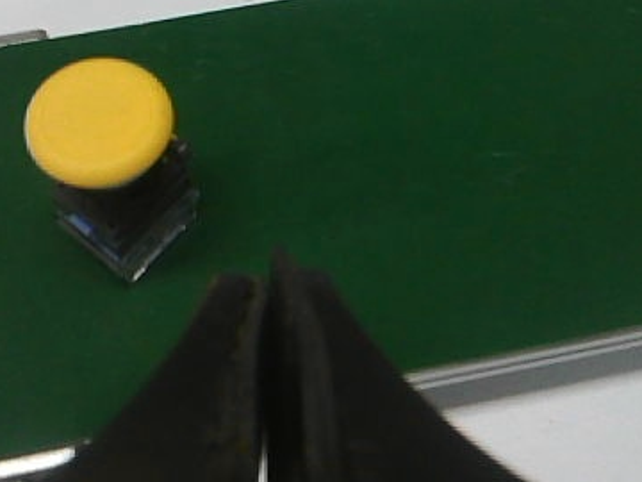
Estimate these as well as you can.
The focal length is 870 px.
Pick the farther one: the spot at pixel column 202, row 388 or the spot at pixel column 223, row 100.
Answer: I think the spot at pixel column 223, row 100.
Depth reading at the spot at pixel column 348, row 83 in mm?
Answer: Close to 313 mm.
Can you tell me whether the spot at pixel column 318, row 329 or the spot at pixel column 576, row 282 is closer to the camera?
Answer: The spot at pixel column 318, row 329 is closest.
